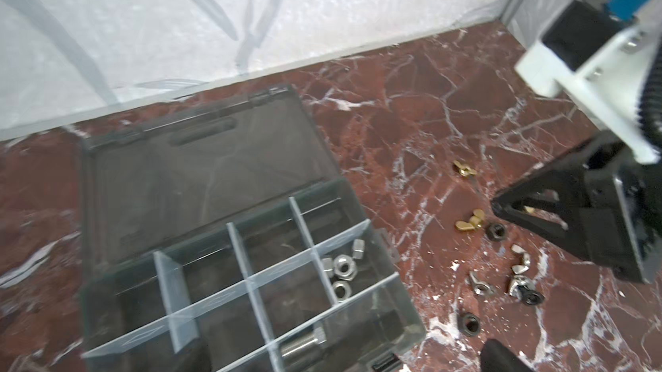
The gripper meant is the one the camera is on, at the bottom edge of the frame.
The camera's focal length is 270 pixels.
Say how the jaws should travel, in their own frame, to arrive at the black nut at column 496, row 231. 219mm right, then 120mm down, then 265mm forward
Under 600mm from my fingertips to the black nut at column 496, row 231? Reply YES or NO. YES
